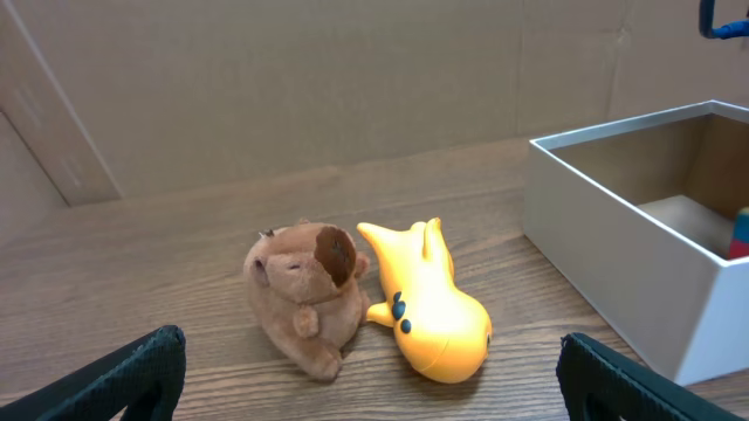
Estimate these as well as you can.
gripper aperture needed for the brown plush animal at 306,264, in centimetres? I'd say 10.1 cm.
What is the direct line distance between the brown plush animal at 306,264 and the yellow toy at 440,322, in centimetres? Looks like 9.2 cm.
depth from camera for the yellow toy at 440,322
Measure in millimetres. It's 235 mm away.
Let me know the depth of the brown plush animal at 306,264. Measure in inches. It's roughly 9.7 in from the lens.
